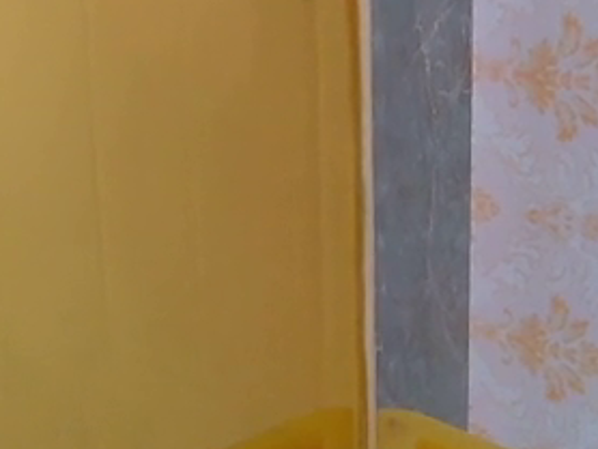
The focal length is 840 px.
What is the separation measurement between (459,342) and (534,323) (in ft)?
0.15

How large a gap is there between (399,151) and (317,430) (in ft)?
0.84

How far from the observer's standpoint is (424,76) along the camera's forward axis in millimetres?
341

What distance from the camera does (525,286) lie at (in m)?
0.43

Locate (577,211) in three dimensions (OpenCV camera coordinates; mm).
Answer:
(135, -6, 399)

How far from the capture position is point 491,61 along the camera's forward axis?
396mm

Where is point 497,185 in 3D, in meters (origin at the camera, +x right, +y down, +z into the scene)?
(0.101, -0.020, 0.418)

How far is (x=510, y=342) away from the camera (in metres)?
0.45

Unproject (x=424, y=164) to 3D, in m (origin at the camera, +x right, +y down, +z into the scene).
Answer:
(0.054, -0.026, 0.356)

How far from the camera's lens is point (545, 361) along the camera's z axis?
1.444 feet

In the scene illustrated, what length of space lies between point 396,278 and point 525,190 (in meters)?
0.10

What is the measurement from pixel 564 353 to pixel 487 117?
0.426 ft

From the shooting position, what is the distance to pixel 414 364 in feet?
1.25

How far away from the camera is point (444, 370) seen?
0.41 meters

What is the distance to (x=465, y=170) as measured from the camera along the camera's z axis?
38.9 cm

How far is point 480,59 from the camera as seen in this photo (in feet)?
1.31
